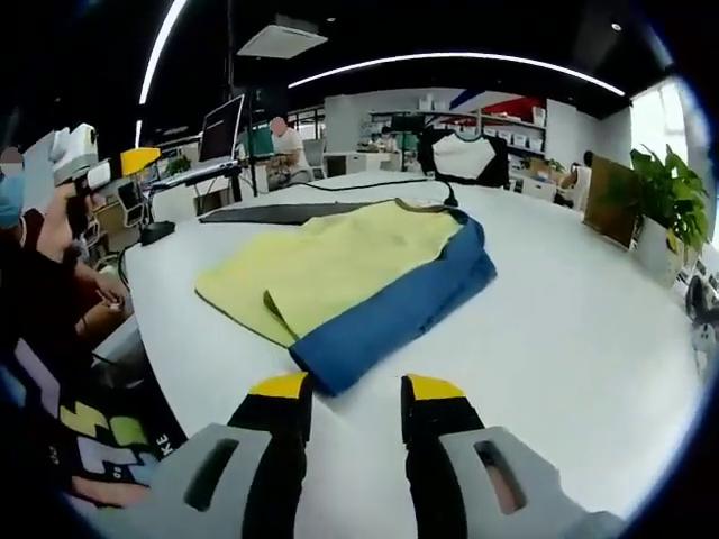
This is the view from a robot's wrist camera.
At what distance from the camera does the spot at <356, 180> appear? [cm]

It's 84cm away.

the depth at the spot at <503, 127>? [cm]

It's about 344cm away.

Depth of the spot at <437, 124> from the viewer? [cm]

Approximately 434cm.

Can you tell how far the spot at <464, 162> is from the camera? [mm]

Maybe 985mm.

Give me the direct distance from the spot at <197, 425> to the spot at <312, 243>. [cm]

25cm or so.

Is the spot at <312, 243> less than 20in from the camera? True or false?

True

